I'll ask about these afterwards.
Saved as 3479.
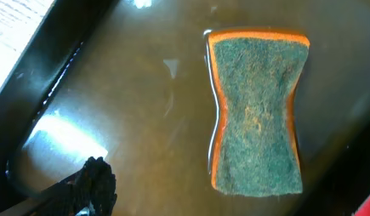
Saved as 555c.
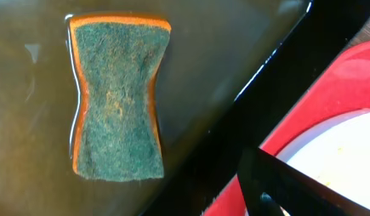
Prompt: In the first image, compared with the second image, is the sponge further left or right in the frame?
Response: Right.

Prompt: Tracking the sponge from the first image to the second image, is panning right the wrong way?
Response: Yes.

